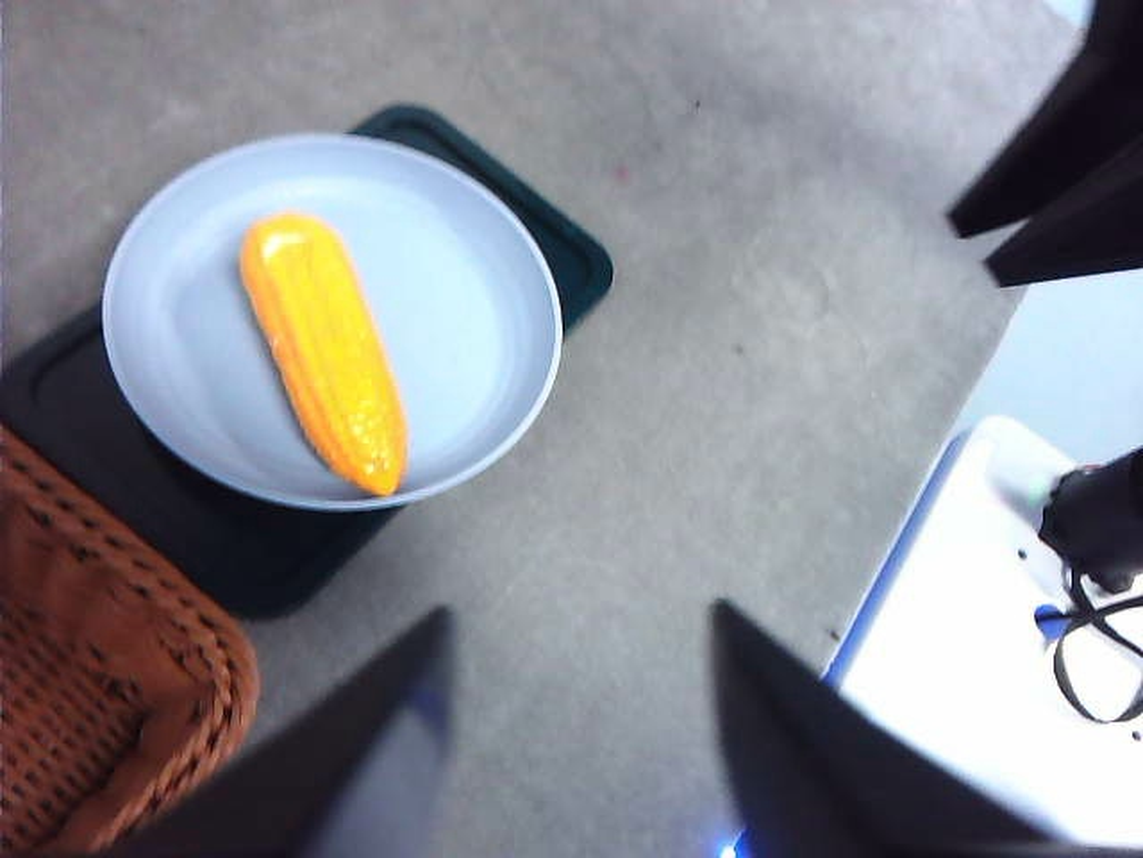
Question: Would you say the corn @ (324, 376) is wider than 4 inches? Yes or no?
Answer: no

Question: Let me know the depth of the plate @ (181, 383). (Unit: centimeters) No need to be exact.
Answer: 36

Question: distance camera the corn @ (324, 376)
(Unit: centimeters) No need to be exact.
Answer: 35

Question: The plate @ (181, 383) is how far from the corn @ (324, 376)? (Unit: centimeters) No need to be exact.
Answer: 7

